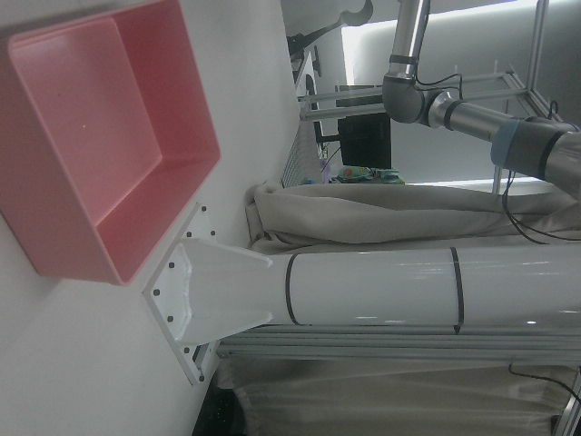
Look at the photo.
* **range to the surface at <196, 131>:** 26 in.
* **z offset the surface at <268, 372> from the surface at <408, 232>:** 17 in.
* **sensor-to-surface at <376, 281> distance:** 25 in.
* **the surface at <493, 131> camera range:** 44 in.
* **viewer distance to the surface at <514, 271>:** 24 in.
